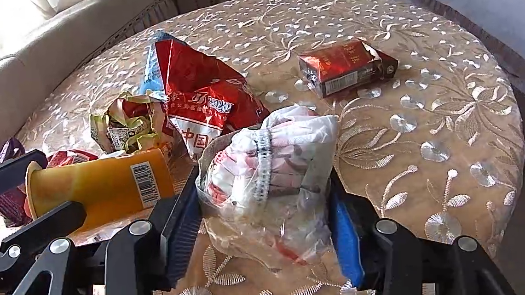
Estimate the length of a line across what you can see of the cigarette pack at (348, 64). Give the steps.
Actual size ≈ 4.6 cm
Edges: (342, 43), (355, 88)
Size in the image = √((355 - 342)² + (88 - 43)²) = 47 px
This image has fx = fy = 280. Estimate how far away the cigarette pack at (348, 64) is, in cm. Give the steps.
Distance = focal length × actual size / size in the image = 280 × 4.6 / 47 = 27.4 cm
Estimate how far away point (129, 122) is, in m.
0.21
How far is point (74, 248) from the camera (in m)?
0.06
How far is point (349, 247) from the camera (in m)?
0.07
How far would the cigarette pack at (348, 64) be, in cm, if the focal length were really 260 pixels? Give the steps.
Distance = focal length × actual size / size in the image = 260 × 4.6 / 47 = 25.4 cm
